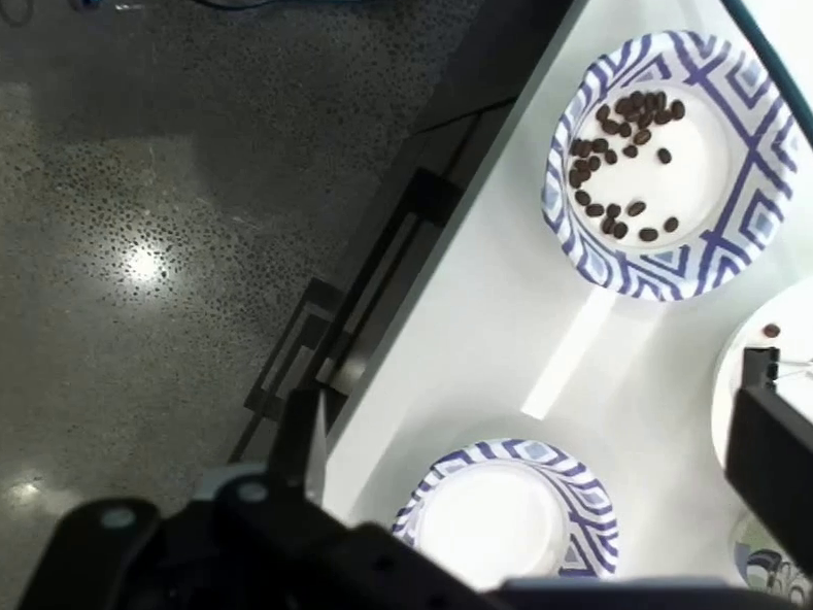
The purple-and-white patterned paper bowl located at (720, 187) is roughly one hundred forty-six millimetres across.
